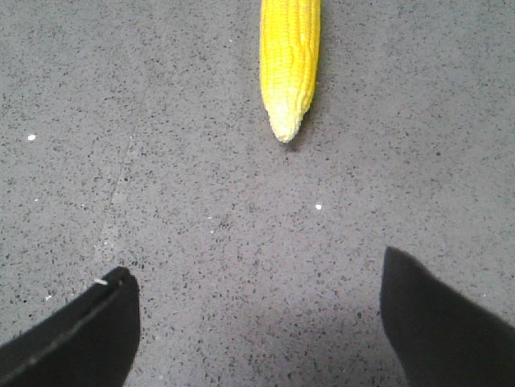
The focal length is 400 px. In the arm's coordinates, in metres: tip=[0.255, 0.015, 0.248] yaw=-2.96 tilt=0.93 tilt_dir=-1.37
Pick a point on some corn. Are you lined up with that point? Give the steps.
Corn: at (290, 22)
Spot straight below the gripper: (274, 365)
Gap right in the picture: about 0.023 m
Gap up in the picture: about 0.238 m
Picture right, in the arm's axes = (cos(yaw), sin(yaw)) = (cos(-2.96), sin(-2.96)) = (-0.984, -0.181)
Picture up, in the arm's axes = (-sin(yaw), cos(yaw)) = (0.181, -0.984)
Move = gap right * picture right + gap up * picture up = 0.023 * (-0.984, -0.181) + 0.238 * (0.181, -0.984) = (0.020, -0.238) m
Target = tip + move = (0.255, 0.015) + (0.020, -0.238) = (0.275, -0.223) m
Length of the move = sqrt(0.020^2 + (-0.238)^2) = 0.239 m
Lined up (within 0.02 m)? 0.239 >= 0.02, so no
